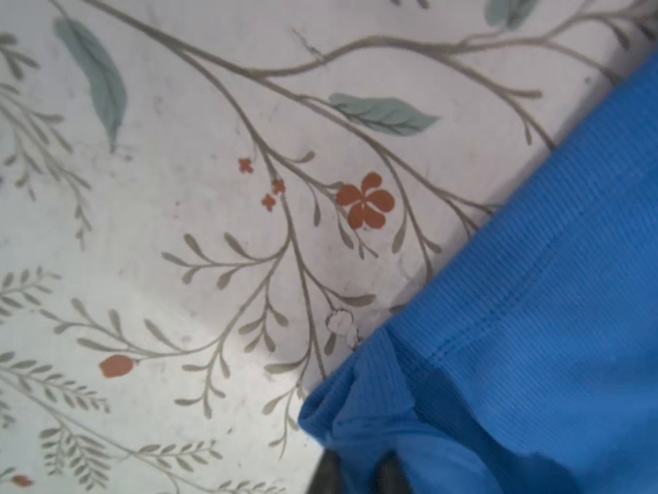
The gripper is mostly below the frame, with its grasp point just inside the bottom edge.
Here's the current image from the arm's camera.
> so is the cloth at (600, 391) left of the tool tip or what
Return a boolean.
false
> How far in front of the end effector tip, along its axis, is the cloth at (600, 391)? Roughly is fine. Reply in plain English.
The cloth at (600, 391) lies ahead of the gripper tips, along the gripper axis, by 0.02 meters.
